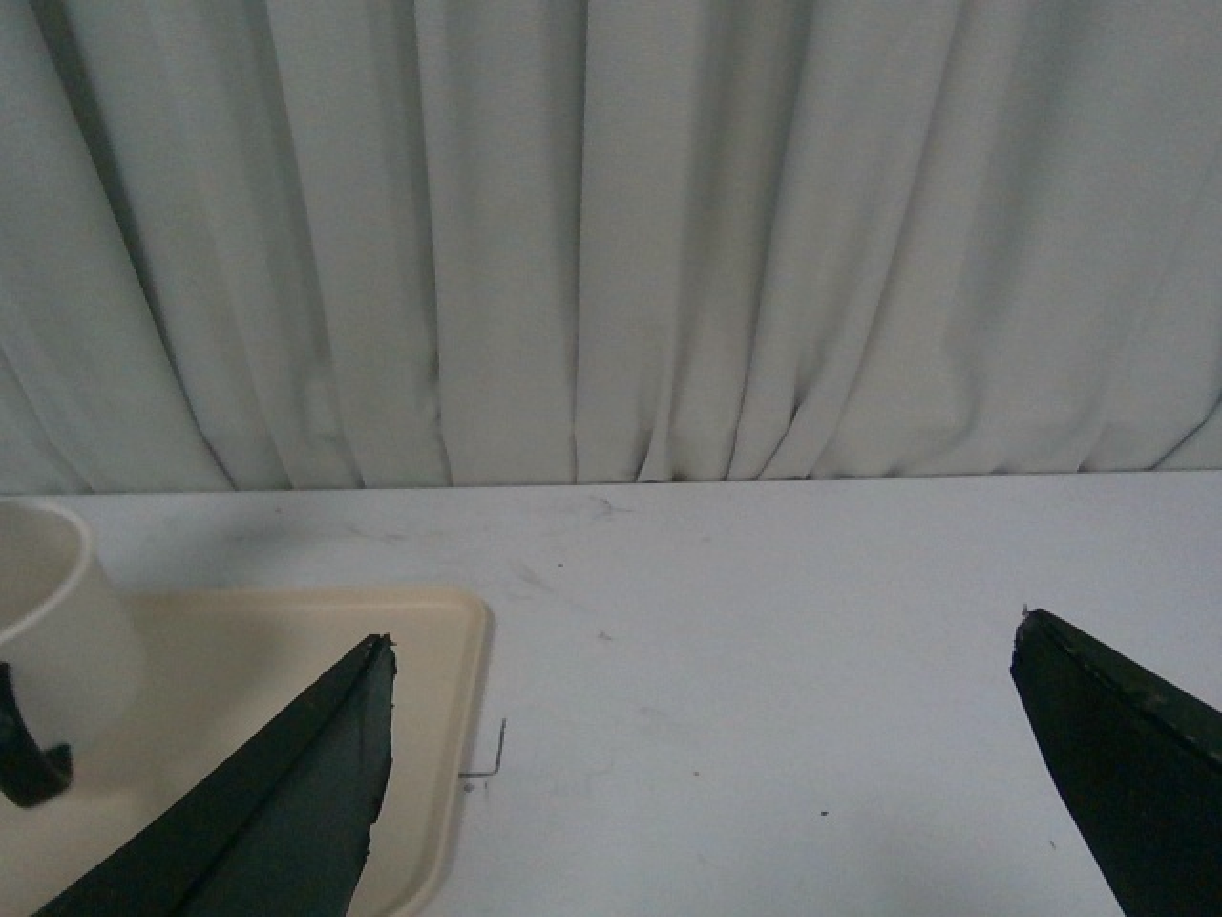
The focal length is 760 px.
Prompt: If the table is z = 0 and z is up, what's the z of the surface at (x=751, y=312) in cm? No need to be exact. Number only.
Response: 15

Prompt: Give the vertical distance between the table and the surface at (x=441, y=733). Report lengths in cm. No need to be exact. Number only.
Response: 0

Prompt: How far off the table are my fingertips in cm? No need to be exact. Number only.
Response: 26

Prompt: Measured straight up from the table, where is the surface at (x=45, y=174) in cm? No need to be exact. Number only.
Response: 25

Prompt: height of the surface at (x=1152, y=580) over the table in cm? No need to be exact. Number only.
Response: 0

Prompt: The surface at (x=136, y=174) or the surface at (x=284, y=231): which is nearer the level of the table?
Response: surface at (x=284, y=231)

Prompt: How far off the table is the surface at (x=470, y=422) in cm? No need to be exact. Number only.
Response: 7

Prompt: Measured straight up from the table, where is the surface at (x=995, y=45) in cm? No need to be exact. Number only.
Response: 32

